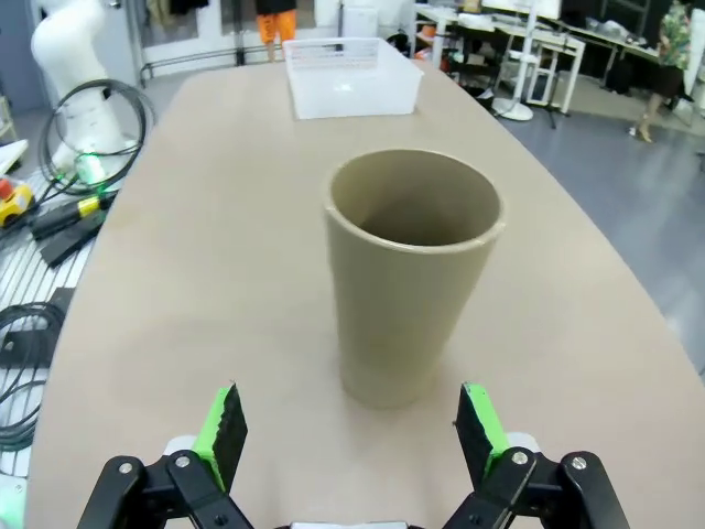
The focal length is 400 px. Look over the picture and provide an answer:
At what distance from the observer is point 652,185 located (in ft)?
7.367

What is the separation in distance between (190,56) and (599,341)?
4146mm

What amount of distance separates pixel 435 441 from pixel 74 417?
278 millimetres

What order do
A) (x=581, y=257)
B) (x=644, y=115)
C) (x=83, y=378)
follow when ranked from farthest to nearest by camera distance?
(x=644, y=115) > (x=581, y=257) > (x=83, y=378)

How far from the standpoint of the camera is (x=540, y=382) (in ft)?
0.937

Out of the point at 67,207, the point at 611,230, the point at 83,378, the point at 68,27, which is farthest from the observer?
the point at 611,230

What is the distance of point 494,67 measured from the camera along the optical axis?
99.63 inches

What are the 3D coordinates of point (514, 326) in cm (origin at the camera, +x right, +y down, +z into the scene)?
(14.0, 4.3, 32.5)

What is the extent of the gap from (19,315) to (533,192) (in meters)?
0.767

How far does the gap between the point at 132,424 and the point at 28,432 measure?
277 mm

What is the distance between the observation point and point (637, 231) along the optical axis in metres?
1.851

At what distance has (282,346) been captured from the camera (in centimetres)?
30.7

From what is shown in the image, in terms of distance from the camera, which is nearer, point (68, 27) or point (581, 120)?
point (68, 27)

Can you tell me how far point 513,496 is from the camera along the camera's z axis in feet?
0.265

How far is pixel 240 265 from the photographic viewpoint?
369mm

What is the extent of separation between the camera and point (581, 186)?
2.116 metres

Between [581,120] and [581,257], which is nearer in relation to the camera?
[581,257]

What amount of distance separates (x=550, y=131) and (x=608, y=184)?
717mm

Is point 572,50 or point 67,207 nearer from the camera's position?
point 67,207

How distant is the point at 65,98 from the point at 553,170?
248.1cm

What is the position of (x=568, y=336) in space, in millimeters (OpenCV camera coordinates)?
(193, 53, 317)

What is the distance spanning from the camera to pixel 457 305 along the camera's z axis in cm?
19.7

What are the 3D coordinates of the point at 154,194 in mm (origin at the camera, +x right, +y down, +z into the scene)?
(-250, -104, 452)
